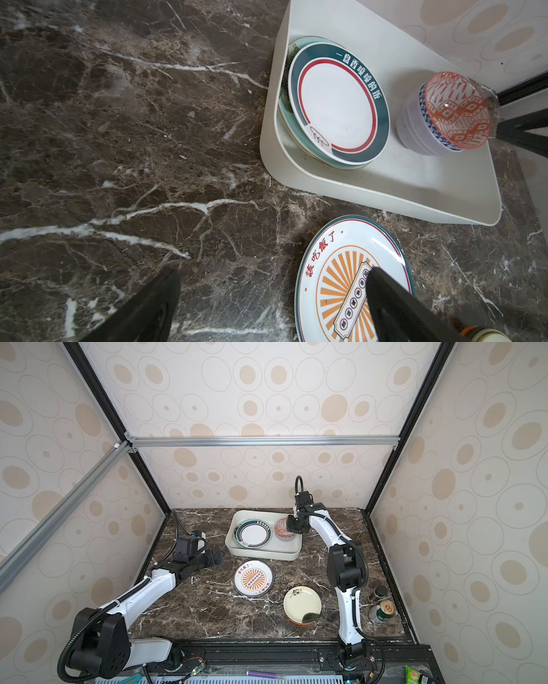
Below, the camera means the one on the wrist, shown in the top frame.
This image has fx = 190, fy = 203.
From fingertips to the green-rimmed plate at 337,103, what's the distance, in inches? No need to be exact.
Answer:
roughly 11 inches
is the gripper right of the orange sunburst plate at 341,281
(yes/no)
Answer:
no
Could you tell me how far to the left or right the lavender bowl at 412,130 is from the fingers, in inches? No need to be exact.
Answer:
Close to 9 inches to the right.
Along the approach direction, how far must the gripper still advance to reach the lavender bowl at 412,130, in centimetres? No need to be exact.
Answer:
Something like 23 centimetres.
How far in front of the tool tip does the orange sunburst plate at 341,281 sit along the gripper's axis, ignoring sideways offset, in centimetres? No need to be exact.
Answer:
9 centimetres in the pointing direction.
